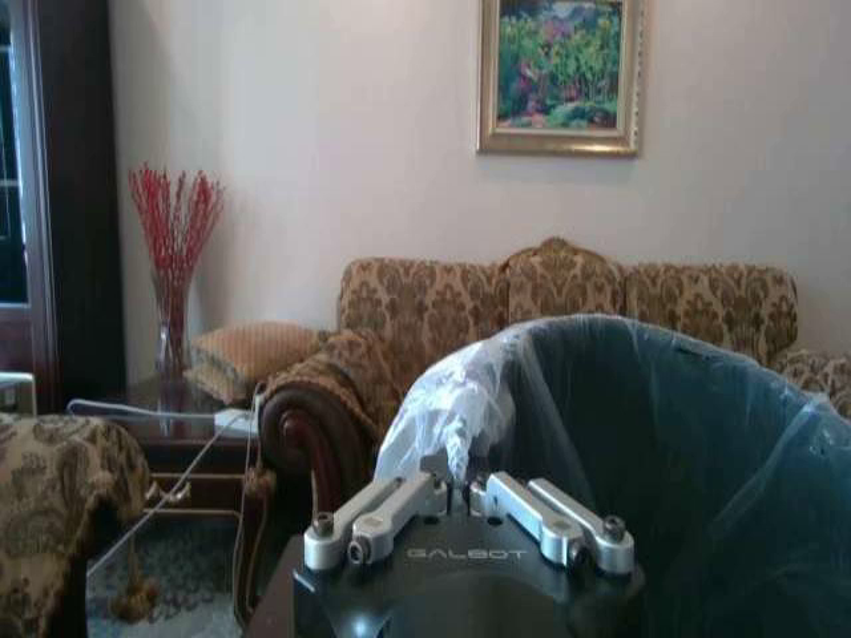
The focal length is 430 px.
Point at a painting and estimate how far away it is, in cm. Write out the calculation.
Location: (560, 65)
Edges: (480, 74), (639, 78)
Size in pixels = √((639 − 480)² + (78 − 74)²) = 159 px
Actual size ≈ 79.5 cm
Depth = focal length × actual size / size in pixels = 430 × 79.5 / 159 = 215.0 cm
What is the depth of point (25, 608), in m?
0.738
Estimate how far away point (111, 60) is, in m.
2.139
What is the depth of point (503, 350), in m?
0.242
